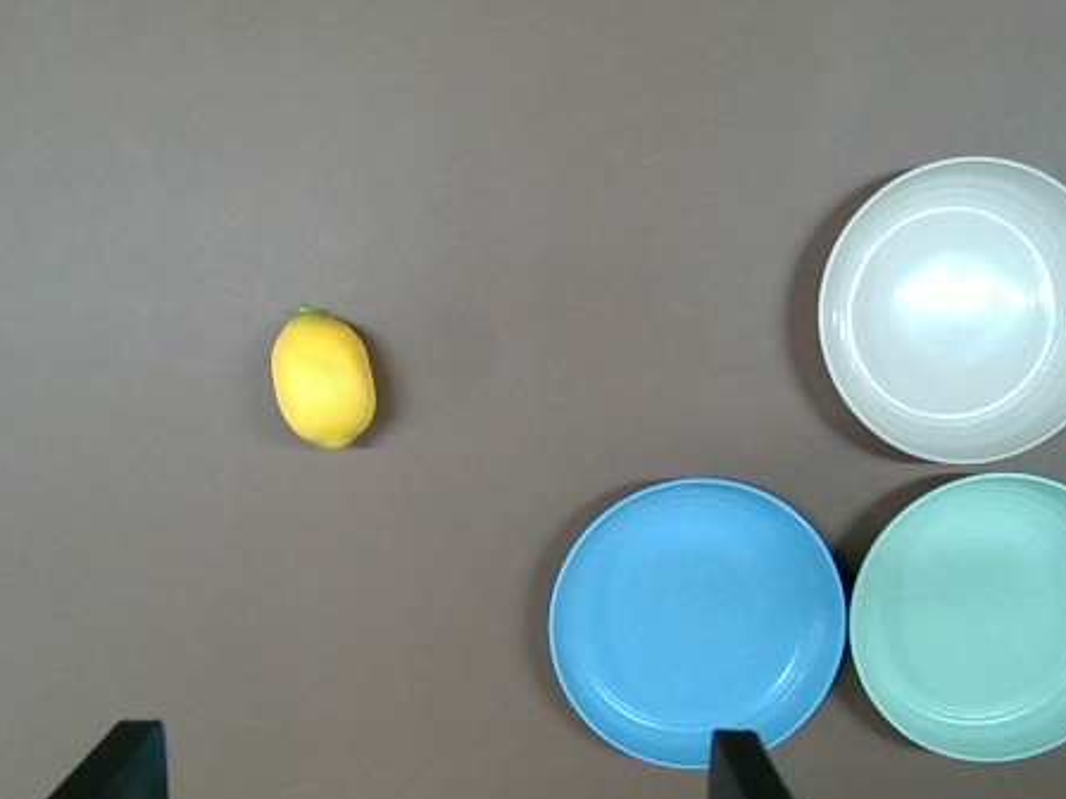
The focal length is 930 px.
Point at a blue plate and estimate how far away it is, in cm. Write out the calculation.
Position in the image: (698, 595)
Edge pixels: (556, 664), (838, 576)
Size in the image = √((838 - 556)² + (664 - 576)²) = 295 px
Actual size ≈ 19.7 cm
Distance = focal length · actual size / size in the image = 930 · 19.7 / 295 = 62.1 cm
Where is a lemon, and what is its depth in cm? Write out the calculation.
Position in the image: (324, 379)
Edge pixels: (323, 312), (323, 445)
Size in the image = 445 - 312 = 133 px
Actual size ≈ 8.4 cm
Distance = focal length · actual size / size in the image = 930 · 8.4 / 133 = 58.7 cm
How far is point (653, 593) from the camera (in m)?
0.631
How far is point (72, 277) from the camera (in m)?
0.617
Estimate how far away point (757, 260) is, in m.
0.616
